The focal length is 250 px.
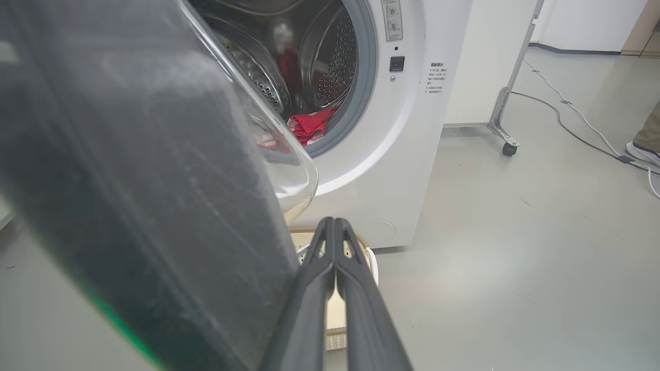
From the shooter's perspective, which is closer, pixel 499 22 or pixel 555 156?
pixel 499 22

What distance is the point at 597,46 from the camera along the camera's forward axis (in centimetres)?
224.0

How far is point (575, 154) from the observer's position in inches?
39.67

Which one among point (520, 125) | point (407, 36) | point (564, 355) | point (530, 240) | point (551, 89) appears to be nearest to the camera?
point (407, 36)

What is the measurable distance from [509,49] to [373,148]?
0.832 metres

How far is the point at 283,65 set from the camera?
1.988ft

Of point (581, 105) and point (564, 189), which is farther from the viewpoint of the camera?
point (581, 105)

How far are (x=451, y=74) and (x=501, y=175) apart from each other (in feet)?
2.365

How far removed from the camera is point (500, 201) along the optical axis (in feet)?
2.631

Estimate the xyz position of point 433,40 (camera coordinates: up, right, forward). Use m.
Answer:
(0.192, 0.139, 0.332)

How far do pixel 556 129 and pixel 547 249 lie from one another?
86.5cm

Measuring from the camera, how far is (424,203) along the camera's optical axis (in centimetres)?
79.6

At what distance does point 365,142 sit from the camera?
1.452ft

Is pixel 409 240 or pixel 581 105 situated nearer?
pixel 409 240

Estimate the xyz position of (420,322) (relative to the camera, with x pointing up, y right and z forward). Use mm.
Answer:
(-284, 184, 511)

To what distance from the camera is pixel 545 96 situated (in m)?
1.523

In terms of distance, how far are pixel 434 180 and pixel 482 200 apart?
161 millimetres

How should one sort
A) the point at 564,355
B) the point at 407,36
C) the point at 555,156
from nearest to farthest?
1. the point at 407,36
2. the point at 564,355
3. the point at 555,156

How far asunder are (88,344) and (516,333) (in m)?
0.876

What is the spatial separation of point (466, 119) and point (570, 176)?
1.405 ft

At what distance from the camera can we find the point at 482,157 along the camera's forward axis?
1001 mm

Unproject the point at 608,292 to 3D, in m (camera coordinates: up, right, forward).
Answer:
(-0.254, 0.650, 0.551)

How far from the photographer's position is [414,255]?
2.109 ft
